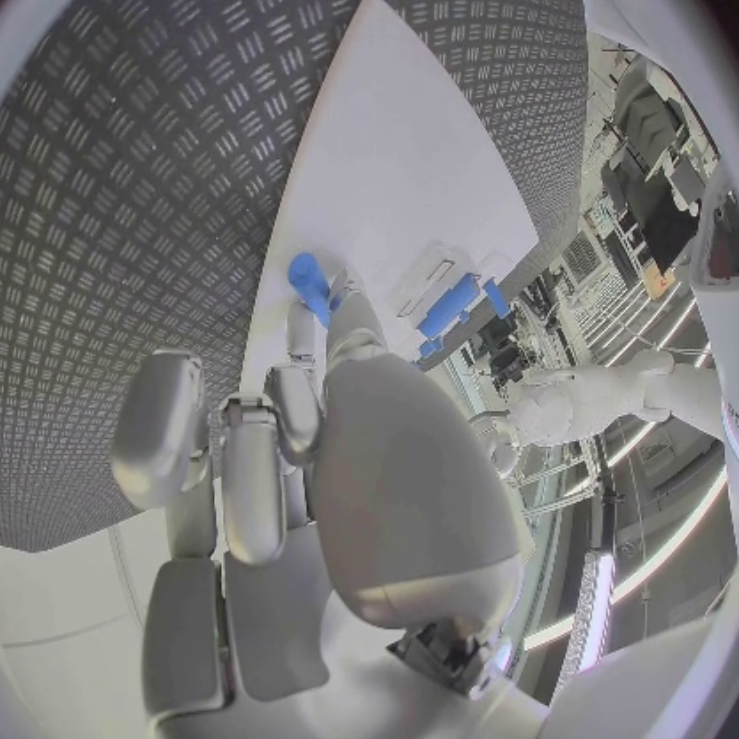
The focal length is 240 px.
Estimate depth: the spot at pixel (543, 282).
Looks like 0.670m.

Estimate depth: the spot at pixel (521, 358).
Looks like 1.752m.

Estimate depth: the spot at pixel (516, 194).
Looks like 0.159m.

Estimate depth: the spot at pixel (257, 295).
Looks like 0.104m.

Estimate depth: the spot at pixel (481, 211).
Looks like 0.151m.

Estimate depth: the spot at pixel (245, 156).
Looks like 0.058m.

